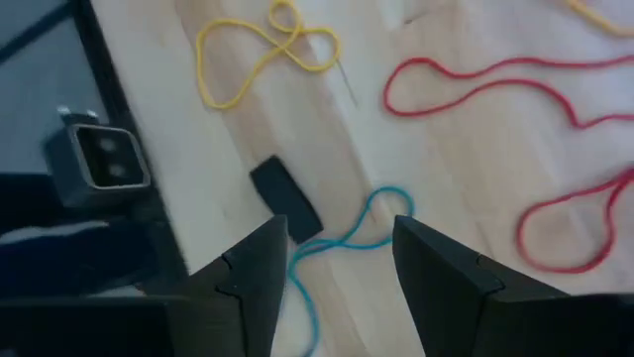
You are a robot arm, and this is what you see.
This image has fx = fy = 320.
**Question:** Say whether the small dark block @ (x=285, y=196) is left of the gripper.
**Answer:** yes

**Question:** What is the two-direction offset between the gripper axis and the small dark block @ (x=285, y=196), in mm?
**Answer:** left: 29 millimetres / down: 24 millimetres

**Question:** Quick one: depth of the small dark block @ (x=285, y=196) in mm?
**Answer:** 196 millimetres

